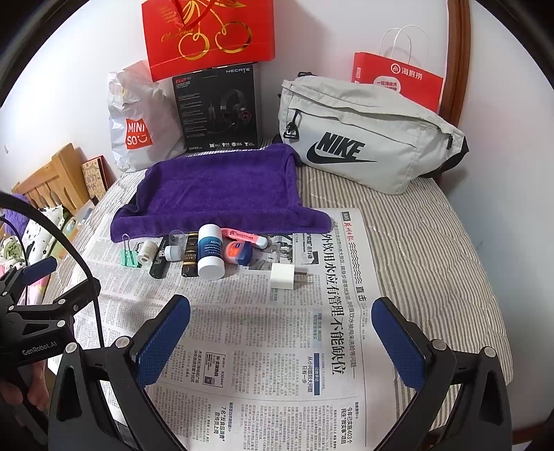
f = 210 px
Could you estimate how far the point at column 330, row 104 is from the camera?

Roughly 36.2 centimetres

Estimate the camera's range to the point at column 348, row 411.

Roughly 15.9 centimetres

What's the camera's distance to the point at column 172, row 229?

Roughly 31.9 centimetres

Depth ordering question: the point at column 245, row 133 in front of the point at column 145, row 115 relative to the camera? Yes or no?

No

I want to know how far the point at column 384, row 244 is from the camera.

Roughly 31.0 centimetres

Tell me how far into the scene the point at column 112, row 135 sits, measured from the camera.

Roughly 41.0 centimetres

